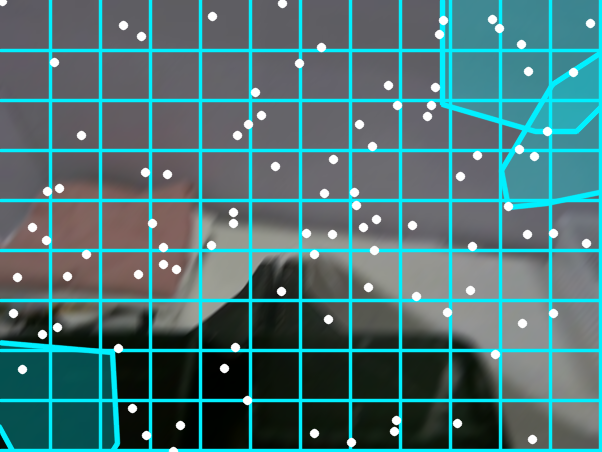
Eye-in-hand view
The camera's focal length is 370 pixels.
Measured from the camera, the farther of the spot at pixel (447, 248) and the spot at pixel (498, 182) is the spot at pixel (447, 248).
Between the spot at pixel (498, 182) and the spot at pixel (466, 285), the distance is 18.9 centimeters.
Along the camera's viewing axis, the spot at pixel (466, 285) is 66.6 centimeters out.
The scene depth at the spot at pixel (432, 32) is 45.5 centimeters.
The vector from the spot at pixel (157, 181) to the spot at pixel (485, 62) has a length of 54.6 centimeters.
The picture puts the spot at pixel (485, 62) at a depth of 47.7 centimeters.
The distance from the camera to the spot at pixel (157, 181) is 66.6 centimeters.
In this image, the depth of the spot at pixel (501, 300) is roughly 65.0 centimeters.
